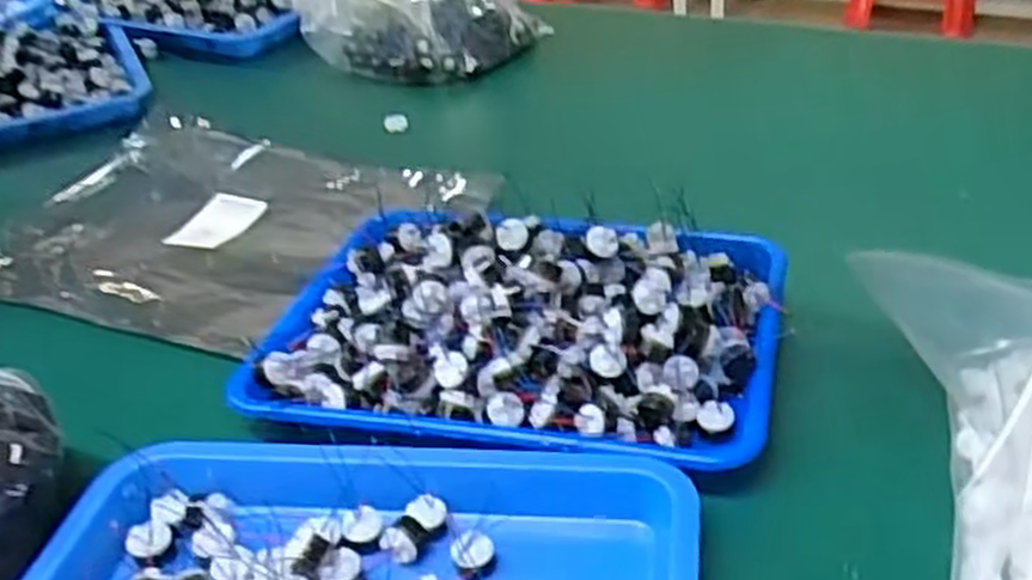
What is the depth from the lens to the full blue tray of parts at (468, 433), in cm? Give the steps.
Edges: (231, 373), (769, 437)
Actual span across the line of sight ≈ 35.7 cm
Apparent span = √((769 - 231)² + (437 - 373)²) = 542 px
Focal length ≈ 950 px
Depth = focal length × actual span / apparent span = 950 × 35.7 / 542 = 62.6 cm
